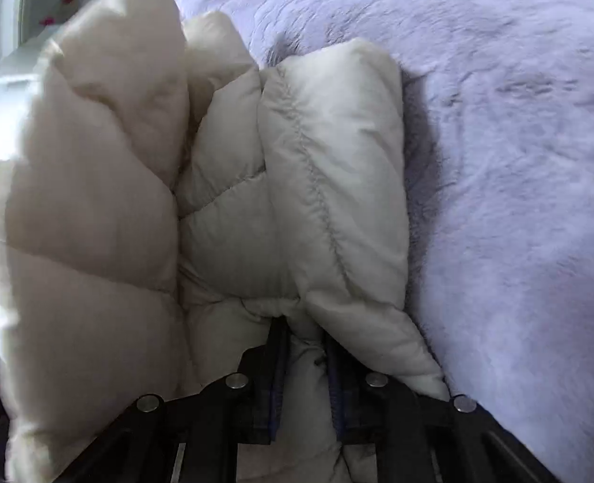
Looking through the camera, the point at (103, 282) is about 7.1 cm away.
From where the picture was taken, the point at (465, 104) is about 7.3 cm away.
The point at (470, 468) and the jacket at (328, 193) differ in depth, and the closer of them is the point at (470, 468).
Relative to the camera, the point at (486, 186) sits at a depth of 7.1 cm.
